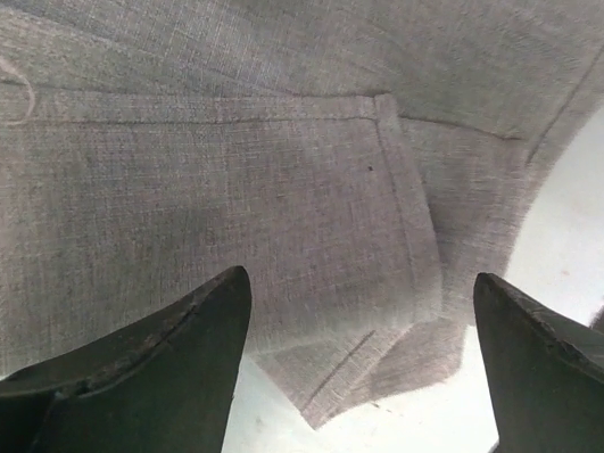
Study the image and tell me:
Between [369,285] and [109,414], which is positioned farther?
[369,285]

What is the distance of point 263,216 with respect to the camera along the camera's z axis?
0.181 meters

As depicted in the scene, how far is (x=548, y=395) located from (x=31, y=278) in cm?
14.2

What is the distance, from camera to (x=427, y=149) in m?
0.191

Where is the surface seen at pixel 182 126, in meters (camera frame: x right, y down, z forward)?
(-0.040, -0.034, 0.174)

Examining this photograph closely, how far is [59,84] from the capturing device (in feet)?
0.525

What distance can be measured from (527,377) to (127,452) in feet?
0.240

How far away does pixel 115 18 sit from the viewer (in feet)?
0.558

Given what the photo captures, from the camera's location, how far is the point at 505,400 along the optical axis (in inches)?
4.22

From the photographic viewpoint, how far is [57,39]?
0.161 meters

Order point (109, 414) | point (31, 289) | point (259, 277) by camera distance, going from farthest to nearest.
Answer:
1. point (259, 277)
2. point (31, 289)
3. point (109, 414)

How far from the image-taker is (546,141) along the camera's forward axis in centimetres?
18.0

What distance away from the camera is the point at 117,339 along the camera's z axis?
0.097m

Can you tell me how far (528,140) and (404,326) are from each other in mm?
89

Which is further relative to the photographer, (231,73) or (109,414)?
(231,73)

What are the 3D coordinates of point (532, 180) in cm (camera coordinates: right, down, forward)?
(9.2, -1.8, 18.4)

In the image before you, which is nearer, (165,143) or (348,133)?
(165,143)

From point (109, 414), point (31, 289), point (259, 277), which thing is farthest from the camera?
point (259, 277)

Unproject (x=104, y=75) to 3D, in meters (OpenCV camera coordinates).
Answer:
(-0.063, -0.049, 0.167)

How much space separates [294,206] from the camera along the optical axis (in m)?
0.185

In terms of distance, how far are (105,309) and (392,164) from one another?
0.373 feet

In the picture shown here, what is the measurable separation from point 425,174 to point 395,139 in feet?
0.062

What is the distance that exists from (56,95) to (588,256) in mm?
199
